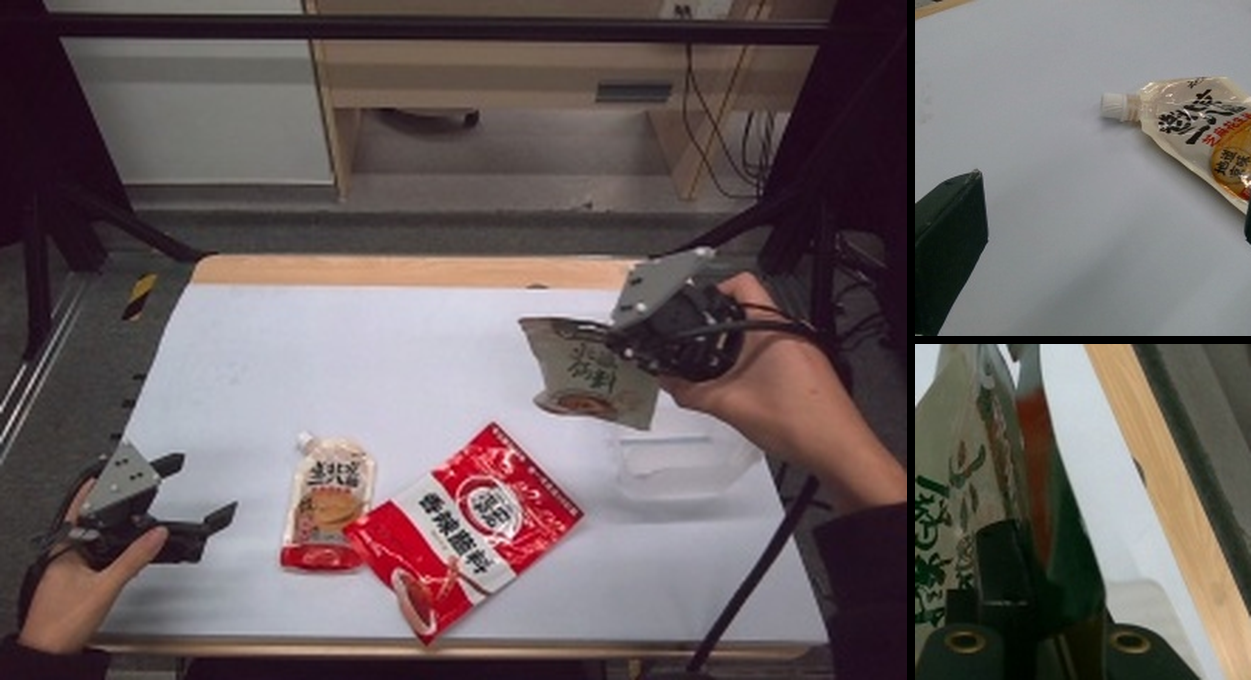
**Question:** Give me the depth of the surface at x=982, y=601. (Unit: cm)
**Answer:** around 7.9 centimetres

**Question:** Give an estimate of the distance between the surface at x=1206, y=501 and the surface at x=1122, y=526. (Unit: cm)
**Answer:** around 109.1 centimetres

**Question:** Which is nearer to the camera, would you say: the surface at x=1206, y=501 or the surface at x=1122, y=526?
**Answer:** the surface at x=1122, y=526

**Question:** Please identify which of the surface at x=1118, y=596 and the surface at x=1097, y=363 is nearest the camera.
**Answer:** the surface at x=1118, y=596

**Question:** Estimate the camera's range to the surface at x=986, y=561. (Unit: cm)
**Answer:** around 8.7 centimetres

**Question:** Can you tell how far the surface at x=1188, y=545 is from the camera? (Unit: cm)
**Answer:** around 53.2 centimetres

